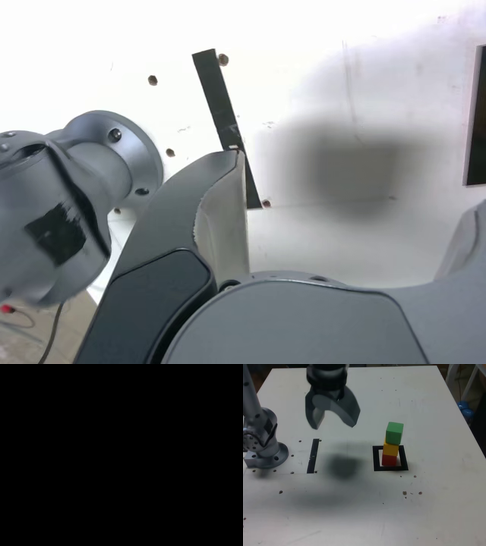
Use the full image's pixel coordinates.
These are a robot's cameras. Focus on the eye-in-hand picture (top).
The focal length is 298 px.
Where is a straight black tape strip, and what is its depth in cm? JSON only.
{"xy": [221, 106], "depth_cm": 24.8}
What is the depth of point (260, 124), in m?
0.249
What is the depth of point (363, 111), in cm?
22.5
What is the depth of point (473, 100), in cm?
20.5
